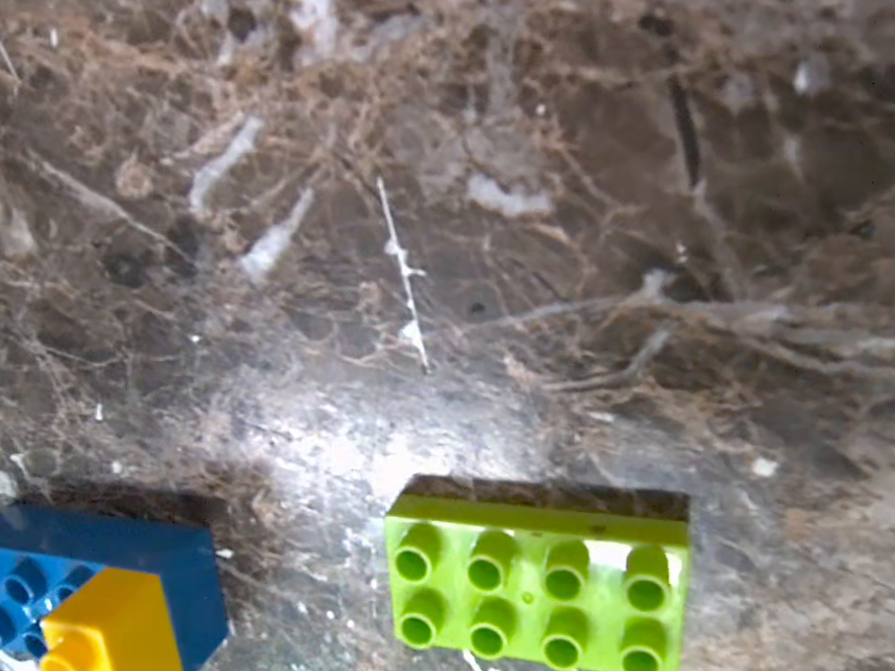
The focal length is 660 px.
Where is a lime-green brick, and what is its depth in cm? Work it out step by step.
Pixel: (562, 588)
Endpoints: (389, 575), (684, 604)
Size in the image = √((684 − 389)² + (604 − 575)²) = 296 px
Real size ≈ 6.1 cm
Depth = focal length × real size ÷ size in the image = 660 × 6.1 ÷ 296 = 13.6 cm
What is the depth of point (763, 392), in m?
0.124
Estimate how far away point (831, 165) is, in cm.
10.8
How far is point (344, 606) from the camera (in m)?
0.169
